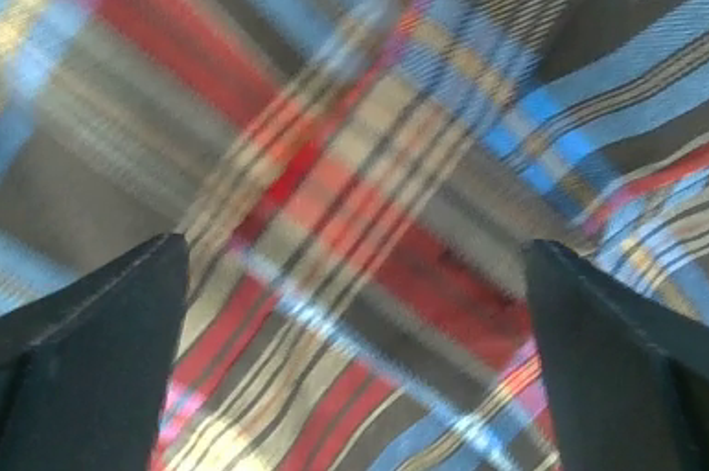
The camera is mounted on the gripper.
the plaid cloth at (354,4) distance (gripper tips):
5.0 centimeters.
